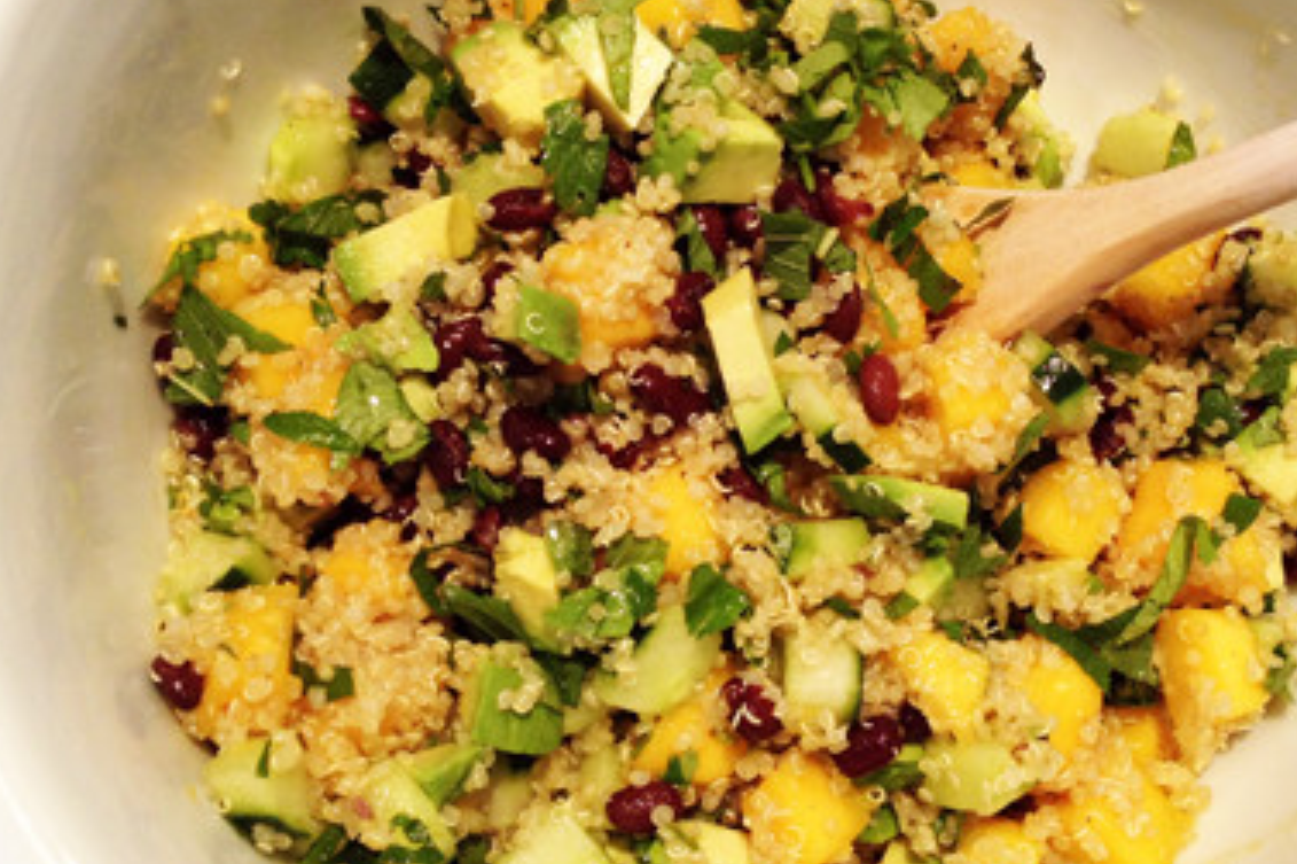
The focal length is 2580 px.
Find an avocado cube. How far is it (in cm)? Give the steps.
Location: (514, 77)
Opposite edges: (462, 39), (545, 108)
Size in the image = √((545 - 462)² + (108 - 39)²) = 108 px
Real size ≈ 1.8 cm
Distance from the camera = focal length × real size / size in the image = 2580 × 1.8 / 108 = 43.0 cm
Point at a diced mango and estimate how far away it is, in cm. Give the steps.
Location: (245, 666)
Opposite edges: (225, 745), (270, 586)
Size in the image = √((270 - 225)² + (745 - 586)²) = 165 px
Real size ≈ 2.7 cm
Distance from the camera = focal length × real size / size in the image = 2580 × 2.7 / 165 = 42.2 cm
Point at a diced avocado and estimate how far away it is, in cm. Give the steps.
Location: (744, 359)
Opposite edges: (727, 280), (765, 445)
Size in the image = √((765 - 727)² + (445 - 280)²) = 169 px
Real size ≈ 2.8 cm
Distance from the camera = focal length × real size / size in the image = 2580 × 2.8 / 169 = 42.7 cm
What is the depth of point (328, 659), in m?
0.422
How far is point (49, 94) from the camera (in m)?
0.390
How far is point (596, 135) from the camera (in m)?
0.426
